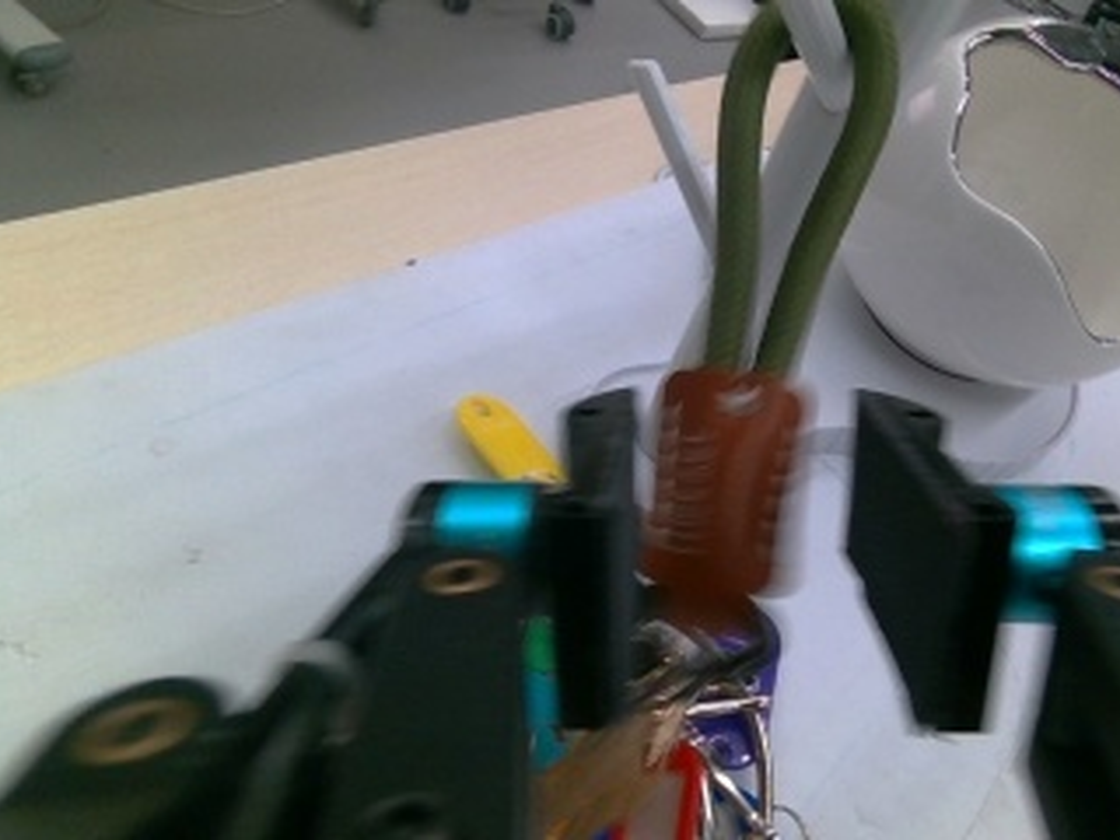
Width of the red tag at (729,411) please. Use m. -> 0.017
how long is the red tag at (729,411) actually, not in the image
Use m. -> 0.031
